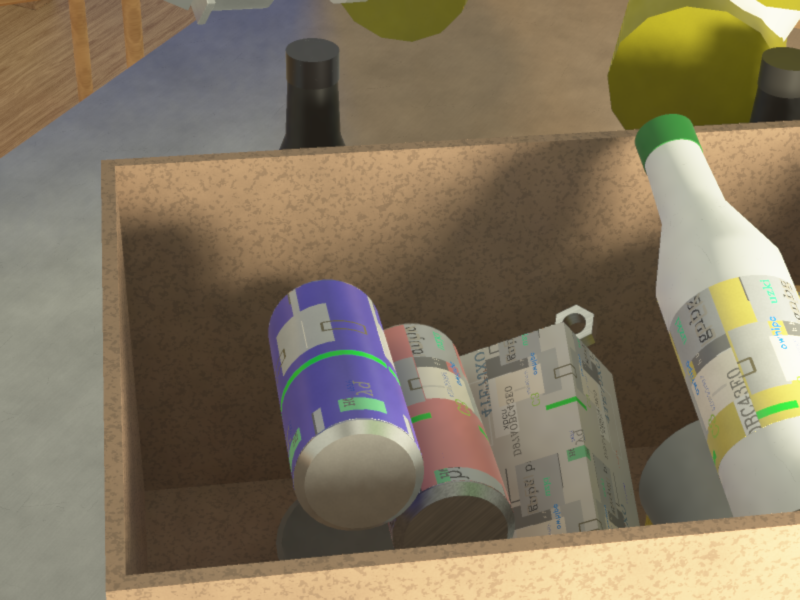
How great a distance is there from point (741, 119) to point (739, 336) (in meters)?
0.315

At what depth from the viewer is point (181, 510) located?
88.8 cm

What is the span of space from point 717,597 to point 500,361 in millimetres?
211

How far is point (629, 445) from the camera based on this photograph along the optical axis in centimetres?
94.2

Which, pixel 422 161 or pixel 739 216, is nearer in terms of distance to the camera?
pixel 739 216

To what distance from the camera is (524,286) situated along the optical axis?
860 mm

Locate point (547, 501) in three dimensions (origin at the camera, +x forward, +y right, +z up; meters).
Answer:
(0.725, 0.069, -0.094)

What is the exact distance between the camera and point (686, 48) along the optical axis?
930 millimetres

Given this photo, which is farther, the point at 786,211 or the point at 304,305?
the point at 786,211

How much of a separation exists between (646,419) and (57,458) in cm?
35.3

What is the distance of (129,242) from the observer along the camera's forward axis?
2.632 feet

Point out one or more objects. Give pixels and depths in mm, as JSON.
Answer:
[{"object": "bottle", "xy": [727, 323], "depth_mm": 672}]

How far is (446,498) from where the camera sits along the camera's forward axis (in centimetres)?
64.5

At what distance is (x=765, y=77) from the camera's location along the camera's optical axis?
0.869 metres

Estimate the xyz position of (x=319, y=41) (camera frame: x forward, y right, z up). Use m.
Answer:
(0.872, -0.045, 0.145)

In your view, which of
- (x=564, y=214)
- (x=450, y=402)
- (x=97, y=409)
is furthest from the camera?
(x=97, y=409)

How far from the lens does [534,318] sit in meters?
0.874

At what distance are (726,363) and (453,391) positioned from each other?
0.409 ft
